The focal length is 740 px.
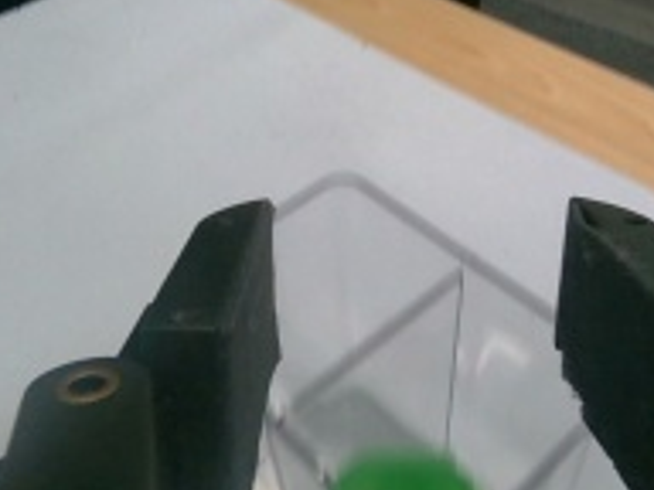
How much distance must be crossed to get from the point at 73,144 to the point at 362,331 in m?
0.199

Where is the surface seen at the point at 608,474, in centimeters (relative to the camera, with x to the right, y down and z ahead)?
(9.1, 7.4, 23.8)

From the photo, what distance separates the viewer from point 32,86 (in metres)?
0.420

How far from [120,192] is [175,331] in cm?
29.2

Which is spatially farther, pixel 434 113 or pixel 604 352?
pixel 434 113

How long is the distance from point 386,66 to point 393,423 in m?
0.227

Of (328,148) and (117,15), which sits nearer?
(328,148)

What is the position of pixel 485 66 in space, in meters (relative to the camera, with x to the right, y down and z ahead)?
(0.097, -0.109, 0.445)

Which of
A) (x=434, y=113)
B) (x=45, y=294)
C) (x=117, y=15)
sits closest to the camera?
(x=45, y=294)

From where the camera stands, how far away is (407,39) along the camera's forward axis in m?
0.469

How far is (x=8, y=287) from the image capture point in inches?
12.35

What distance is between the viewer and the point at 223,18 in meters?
0.460

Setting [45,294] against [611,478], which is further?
[45,294]

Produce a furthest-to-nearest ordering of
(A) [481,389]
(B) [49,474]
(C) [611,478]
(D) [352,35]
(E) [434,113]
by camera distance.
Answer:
(D) [352,35] → (E) [434,113] → (A) [481,389] → (C) [611,478] → (B) [49,474]

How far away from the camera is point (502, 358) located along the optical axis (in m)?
0.271

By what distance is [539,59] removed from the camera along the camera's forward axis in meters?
0.445

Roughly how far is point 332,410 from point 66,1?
1.176 feet

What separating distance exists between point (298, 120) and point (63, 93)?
136mm

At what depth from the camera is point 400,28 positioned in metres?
0.478

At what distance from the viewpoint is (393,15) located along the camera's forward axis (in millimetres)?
490

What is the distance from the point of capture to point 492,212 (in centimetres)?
32.9

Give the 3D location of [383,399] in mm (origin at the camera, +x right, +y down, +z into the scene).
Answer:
(20, 54, 263)

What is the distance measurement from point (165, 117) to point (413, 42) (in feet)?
0.561
